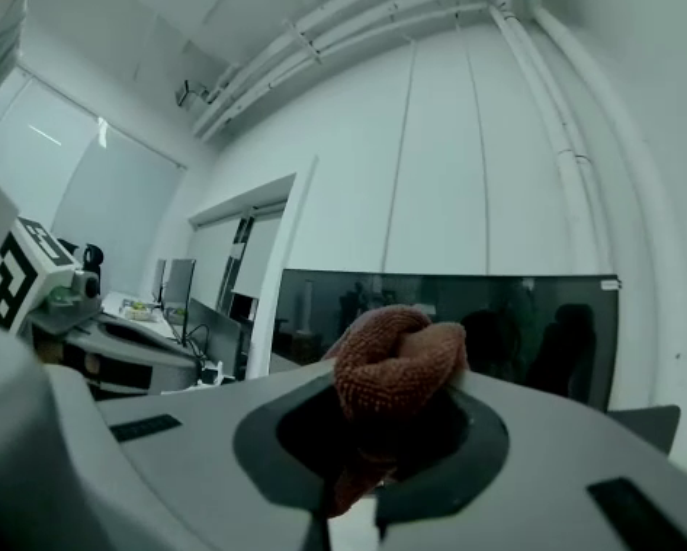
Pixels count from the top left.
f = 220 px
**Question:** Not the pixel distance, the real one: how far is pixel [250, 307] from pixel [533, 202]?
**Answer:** approximately 165.9 cm

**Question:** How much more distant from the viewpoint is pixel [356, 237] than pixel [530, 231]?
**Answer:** approximately 33.8 cm

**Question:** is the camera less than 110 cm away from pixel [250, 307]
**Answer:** no

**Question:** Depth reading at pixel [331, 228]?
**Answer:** approximately 83.8 cm

